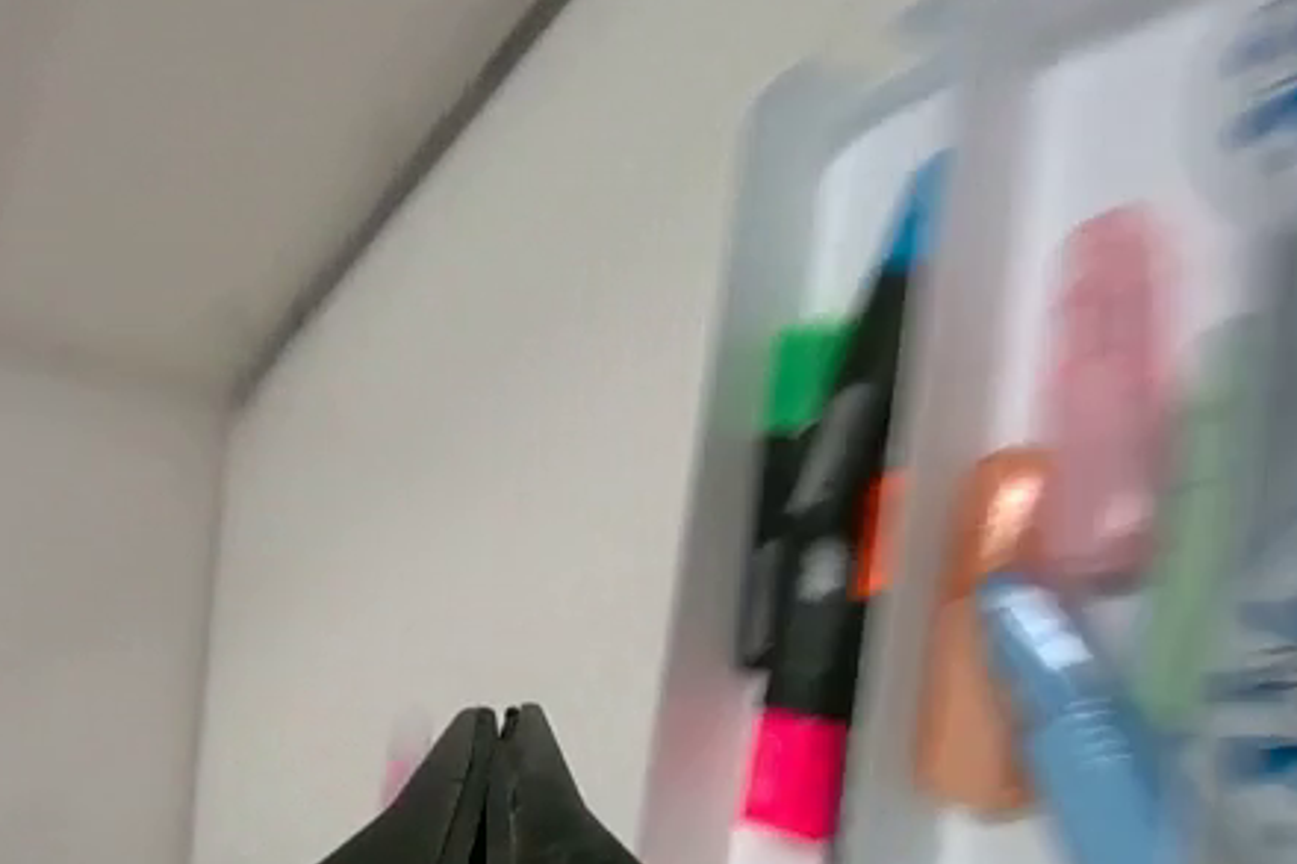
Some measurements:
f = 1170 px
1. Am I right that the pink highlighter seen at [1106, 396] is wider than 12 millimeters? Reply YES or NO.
YES
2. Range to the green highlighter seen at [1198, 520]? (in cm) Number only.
23
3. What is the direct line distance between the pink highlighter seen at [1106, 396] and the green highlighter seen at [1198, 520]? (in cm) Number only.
4
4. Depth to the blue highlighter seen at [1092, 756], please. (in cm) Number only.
24
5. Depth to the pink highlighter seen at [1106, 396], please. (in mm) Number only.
258
